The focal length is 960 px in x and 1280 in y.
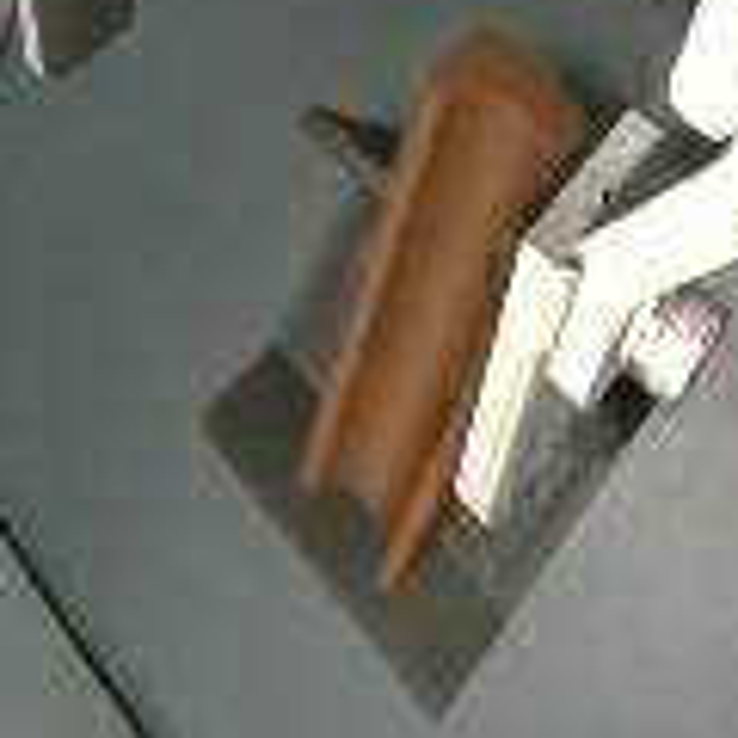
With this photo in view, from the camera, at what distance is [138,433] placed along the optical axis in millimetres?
416

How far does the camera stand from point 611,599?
0.349m

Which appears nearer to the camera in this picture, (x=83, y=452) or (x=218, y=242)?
(x=218, y=242)

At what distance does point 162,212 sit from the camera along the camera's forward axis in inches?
15.87

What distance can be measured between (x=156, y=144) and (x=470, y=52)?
0.193m

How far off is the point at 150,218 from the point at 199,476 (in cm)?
8.6

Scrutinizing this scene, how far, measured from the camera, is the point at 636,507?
34.5 cm

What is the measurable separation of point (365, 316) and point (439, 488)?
48mm

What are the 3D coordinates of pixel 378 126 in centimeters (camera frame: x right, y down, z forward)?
(0.2, -6.4, 34.2)

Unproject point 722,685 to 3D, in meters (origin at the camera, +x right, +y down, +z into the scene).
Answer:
(0.117, 0.080, 0.339)

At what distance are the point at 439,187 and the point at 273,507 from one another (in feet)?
0.423

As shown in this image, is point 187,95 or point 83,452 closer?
point 187,95

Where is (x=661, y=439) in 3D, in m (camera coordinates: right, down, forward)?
(0.097, 0.018, 0.340)

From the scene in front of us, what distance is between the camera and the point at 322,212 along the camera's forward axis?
0.378 m

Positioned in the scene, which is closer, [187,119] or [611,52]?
[611,52]

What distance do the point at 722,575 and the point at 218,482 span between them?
192 mm

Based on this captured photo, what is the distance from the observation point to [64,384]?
1.408 feet

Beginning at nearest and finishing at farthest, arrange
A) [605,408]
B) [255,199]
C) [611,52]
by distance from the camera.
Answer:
1. [605,408]
2. [611,52]
3. [255,199]

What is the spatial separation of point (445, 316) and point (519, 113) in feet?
0.186

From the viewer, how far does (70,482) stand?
0.432 meters

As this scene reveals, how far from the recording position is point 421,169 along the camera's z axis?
0.252 m

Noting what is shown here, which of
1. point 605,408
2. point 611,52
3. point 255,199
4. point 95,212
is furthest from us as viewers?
point 95,212

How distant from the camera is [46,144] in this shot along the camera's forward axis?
1.387 ft
